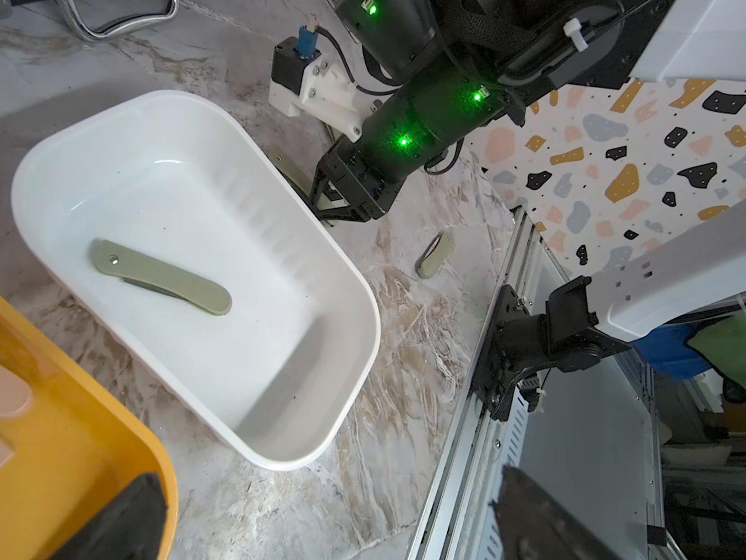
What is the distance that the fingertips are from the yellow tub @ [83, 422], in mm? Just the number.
197

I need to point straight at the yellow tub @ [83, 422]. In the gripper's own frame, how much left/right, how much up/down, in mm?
148 left, 83 down

